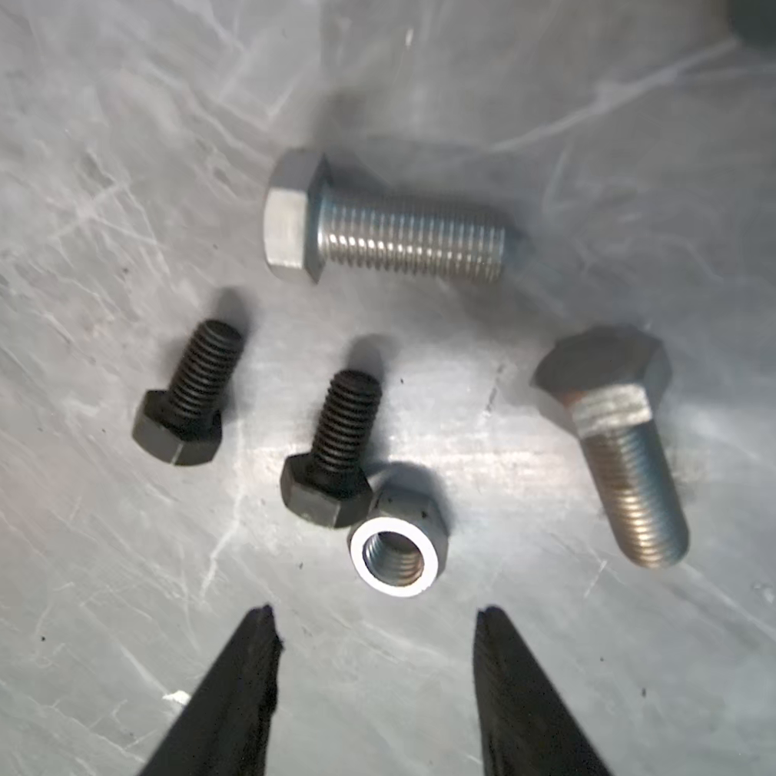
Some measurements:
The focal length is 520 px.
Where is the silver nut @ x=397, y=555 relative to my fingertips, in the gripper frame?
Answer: right 0.7 centimeters, down 2.5 centimeters, forward 4.0 centimeters
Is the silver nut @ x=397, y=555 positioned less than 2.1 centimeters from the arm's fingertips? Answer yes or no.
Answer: no
